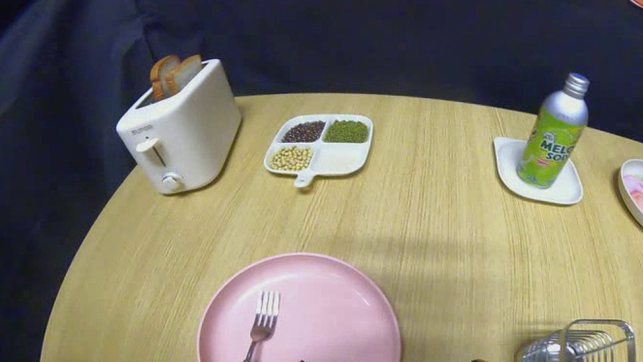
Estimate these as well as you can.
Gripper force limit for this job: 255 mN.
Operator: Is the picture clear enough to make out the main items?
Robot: Yes, it is a little soft, but the main items are evenly lit and easy to make out.
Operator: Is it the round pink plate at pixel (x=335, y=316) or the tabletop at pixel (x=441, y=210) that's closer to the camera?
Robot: The round pink plate
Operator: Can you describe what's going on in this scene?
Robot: A light wooden table with a curved edge stands against dark fabric. On it are a white toaster with bread in it, a divided white dish holding different beans, a green bottle on a small white dish, and a pink plate with a fork. A clear and wire-like object sits near the lower right, and part of another dish shows at the right edge.
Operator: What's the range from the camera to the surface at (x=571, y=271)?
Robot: 26.7 cm
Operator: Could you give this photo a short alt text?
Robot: A wooden table with a toaster holding bread, a divided dish of beans, a green drink bottle and a pink plate with a fork.
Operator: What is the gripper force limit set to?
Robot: 255 mN
